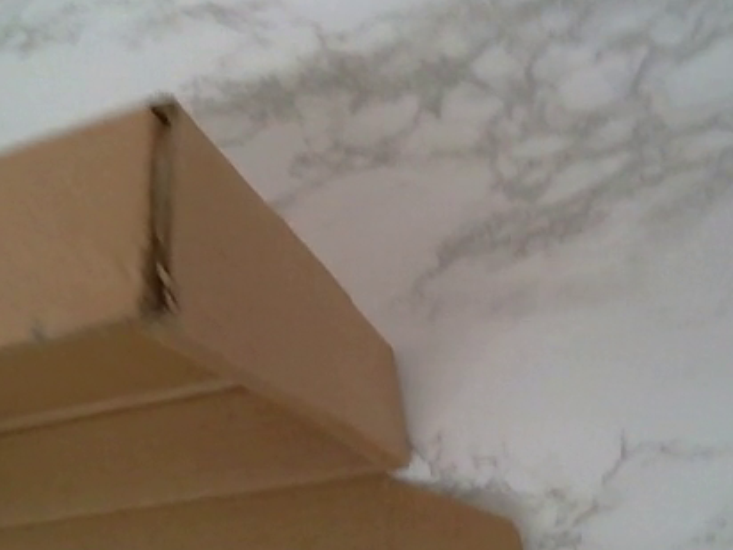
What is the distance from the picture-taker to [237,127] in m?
0.358

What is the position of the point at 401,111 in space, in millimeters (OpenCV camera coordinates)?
(16, -74, 329)

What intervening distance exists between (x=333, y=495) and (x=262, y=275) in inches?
4.99

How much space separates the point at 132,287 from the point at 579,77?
240mm

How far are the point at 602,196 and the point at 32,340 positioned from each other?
0.728ft

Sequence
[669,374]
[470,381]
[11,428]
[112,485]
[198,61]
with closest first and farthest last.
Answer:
[669,374] → [470,381] → [112,485] → [11,428] → [198,61]

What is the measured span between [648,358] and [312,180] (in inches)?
6.51

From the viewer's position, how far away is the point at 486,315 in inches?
10.84

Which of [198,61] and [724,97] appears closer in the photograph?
[724,97]

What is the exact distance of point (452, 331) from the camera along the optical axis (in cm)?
27.7

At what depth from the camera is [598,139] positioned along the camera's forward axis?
0.958 ft

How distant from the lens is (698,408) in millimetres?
238

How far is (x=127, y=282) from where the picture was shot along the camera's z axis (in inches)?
5.01

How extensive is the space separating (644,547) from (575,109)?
0.575ft

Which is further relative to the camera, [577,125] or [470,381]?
[577,125]

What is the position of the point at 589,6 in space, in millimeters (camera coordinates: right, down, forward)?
(97, -117, 321)

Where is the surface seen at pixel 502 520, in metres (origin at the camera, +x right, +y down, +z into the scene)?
(0.047, 0.086, 0.239)

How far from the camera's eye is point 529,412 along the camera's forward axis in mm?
255

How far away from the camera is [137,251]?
0.130 metres

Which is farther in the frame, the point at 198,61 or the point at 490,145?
the point at 198,61

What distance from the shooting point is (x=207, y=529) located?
0.272 m

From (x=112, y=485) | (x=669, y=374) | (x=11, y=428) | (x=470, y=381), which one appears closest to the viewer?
(x=669, y=374)

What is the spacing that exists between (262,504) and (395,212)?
13.5 cm
